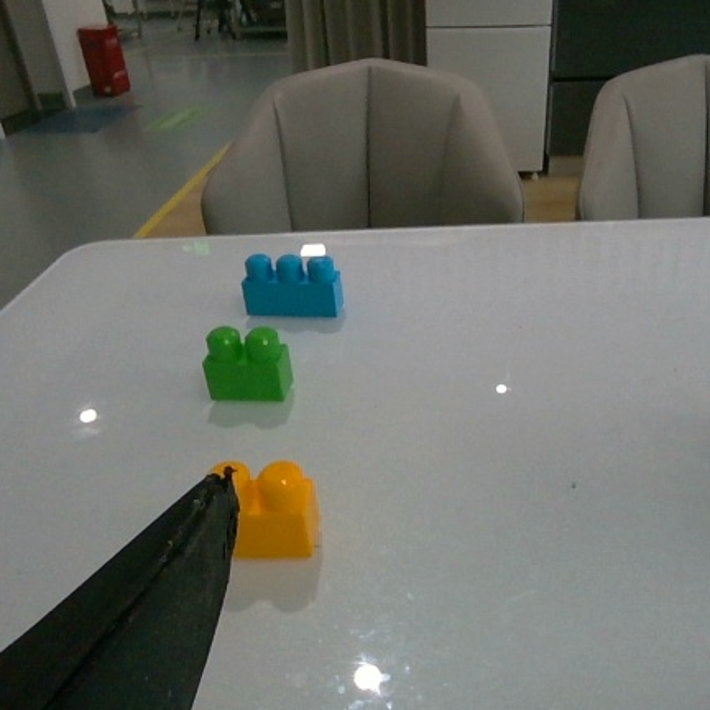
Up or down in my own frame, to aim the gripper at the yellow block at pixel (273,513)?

down

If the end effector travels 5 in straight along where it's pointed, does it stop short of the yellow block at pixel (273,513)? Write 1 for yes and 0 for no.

1

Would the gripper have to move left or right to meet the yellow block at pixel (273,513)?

left

